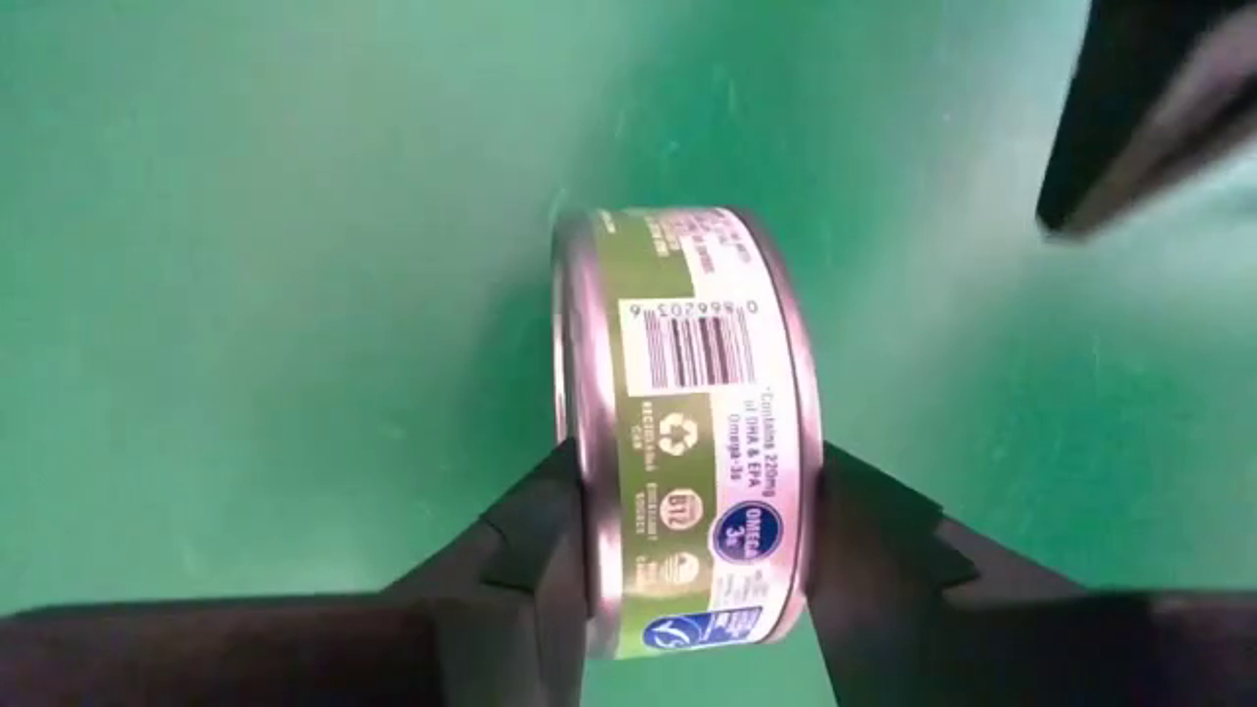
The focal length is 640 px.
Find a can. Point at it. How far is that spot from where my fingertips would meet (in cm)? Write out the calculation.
Where the fingertips would meet: pixel (701, 462), depth ~ 10.9 cm
Can: pixel (688, 405), depth ~ 8.7 cm
Forward = object depth - fingertip depth = 8.7 - 10.9 = -2.2 cm
Right of the fingertips ~ -0.4 cm
Down from the fingertips ~ -1.1 cm
Distance = sqrt(forward**2 + right**2 + down**2) = sqrt((-2.2)**2 + (-0.4)**2 + (-1.1)**2) = 2.5 cm
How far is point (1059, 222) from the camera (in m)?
0.151
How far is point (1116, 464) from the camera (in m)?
0.247
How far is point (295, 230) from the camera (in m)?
0.150
